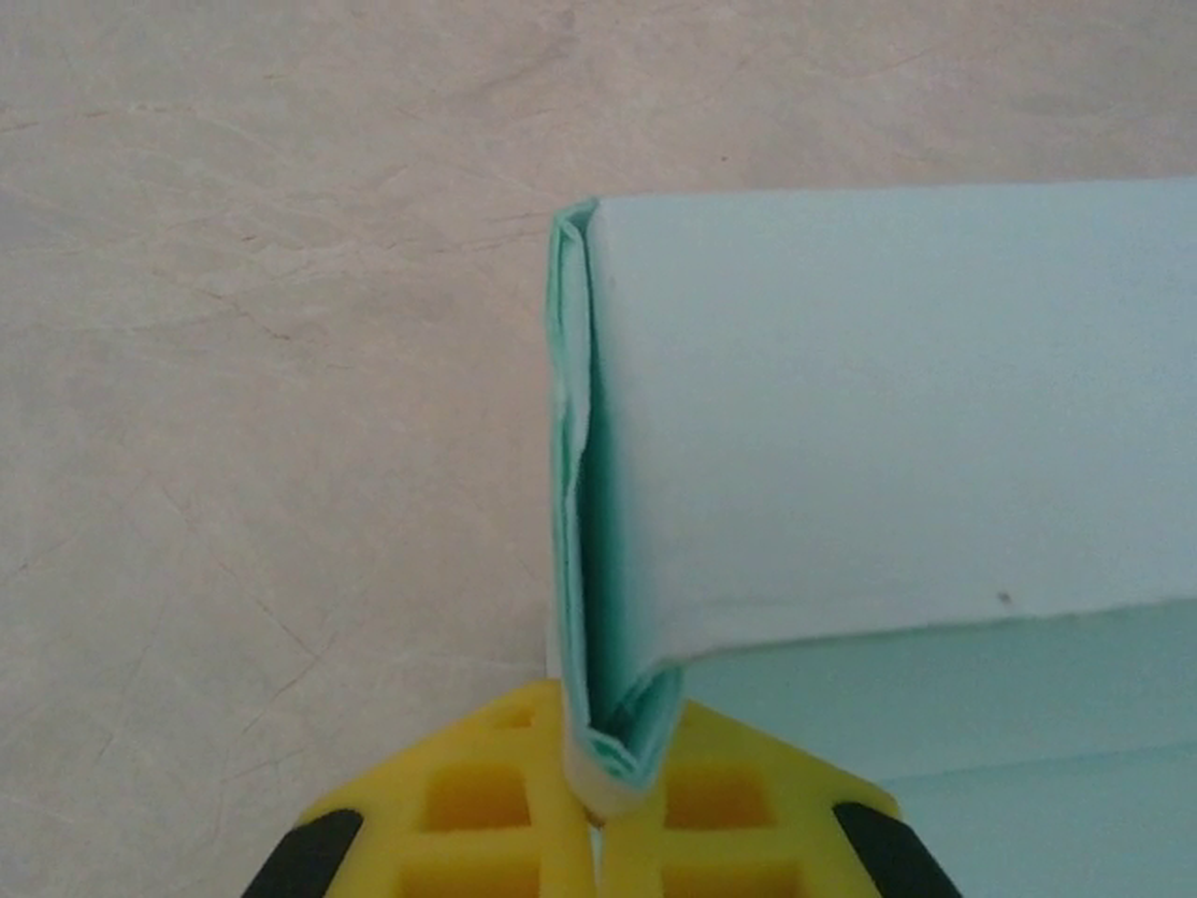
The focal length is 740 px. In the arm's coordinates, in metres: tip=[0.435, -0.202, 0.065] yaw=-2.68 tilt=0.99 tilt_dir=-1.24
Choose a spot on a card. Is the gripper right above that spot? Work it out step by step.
Card: at (618, 730)
Where the gripper would land: (545, 772)
Offset right in the image ≈ -0.004 m
Offset up in the image ≈ -0.006 m (as if seen from straight overhead; perspective puts the point's pixel above the landing spot)
Image right, in the arm's axes = (cos(yaw), sin(yaw)) = (cos(-2.68), sin(-2.68)) = (-0.895, -0.445)
Image up, in the arm's axes = (-sin(yaw), cos(yaw)) = (0.445, -0.895)
Move = offset right × image right + offset up × image up = -0.004 × (-0.895, -0.445) + (-0.006) × (0.445, -0.895) = (0.001, 0.007) m
Target = tip + move = (0.435, -0.202) + (0.001, 0.007) = (0.436, -0.195) m
Distance to move = √(0.001² + 0.007²) = 0.007 m
Lined up (within 0.02 m)? 0.007 < 0.02, so yes
